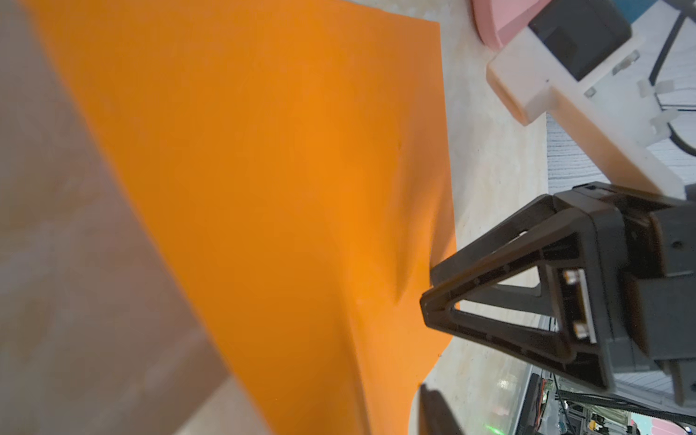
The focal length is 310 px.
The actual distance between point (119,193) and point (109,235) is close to 0.9 cm.
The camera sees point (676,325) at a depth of 8.6 cm.
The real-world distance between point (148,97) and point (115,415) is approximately 6.7 cm.
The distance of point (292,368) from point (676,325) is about 12.3 cm.
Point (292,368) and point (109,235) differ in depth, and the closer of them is point (109,235).
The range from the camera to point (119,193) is 7.3 cm.
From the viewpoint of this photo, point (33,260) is 6.5 cm away.
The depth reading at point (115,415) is 7.7 cm.
